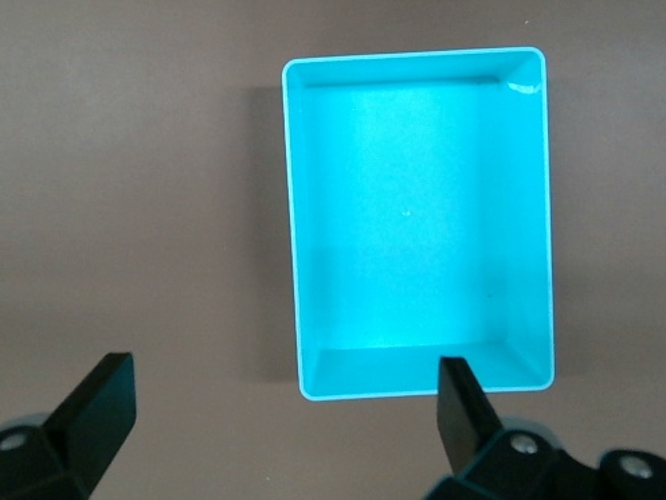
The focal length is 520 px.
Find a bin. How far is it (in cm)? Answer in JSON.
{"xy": [416, 218], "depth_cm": 57.4}
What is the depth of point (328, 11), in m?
0.568
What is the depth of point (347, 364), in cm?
54.9
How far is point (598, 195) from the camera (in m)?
0.572
